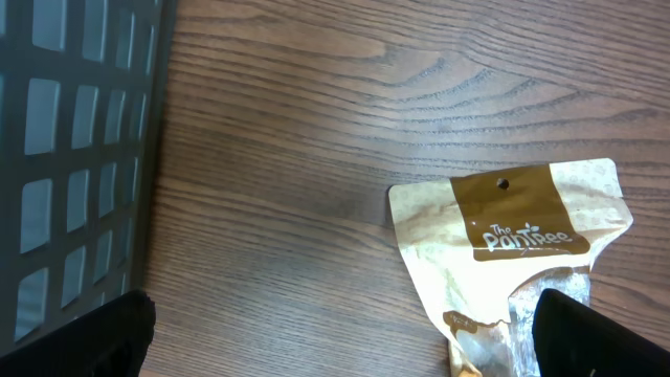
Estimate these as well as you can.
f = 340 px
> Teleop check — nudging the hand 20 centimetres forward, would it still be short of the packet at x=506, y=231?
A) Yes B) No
B) No
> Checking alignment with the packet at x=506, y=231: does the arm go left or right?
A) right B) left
A) right
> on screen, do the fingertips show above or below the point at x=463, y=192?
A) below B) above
A) below
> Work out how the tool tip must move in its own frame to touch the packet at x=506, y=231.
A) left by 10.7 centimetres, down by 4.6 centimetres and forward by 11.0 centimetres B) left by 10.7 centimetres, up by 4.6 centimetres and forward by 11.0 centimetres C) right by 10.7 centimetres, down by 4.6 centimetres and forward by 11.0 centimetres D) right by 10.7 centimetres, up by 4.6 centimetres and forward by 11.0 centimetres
C) right by 10.7 centimetres, down by 4.6 centimetres and forward by 11.0 centimetres
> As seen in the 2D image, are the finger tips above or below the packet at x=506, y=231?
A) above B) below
B) below
